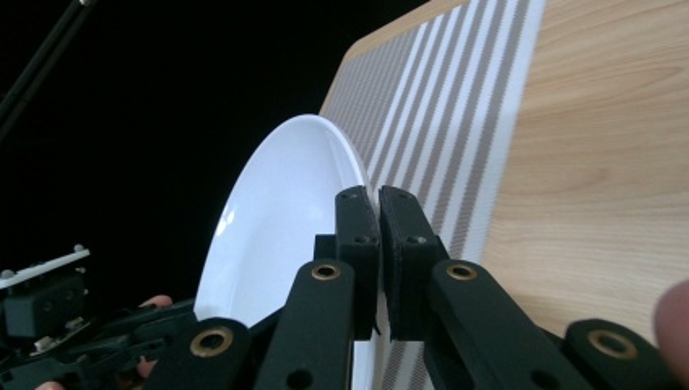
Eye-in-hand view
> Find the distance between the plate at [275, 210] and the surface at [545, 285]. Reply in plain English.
My estimate is 6.3 in.
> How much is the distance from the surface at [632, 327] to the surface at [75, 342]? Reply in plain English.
Around 13.0 in.
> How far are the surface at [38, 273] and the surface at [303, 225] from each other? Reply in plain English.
About 8.3 in.
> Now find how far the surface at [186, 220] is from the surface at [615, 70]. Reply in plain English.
approx 39.7 in
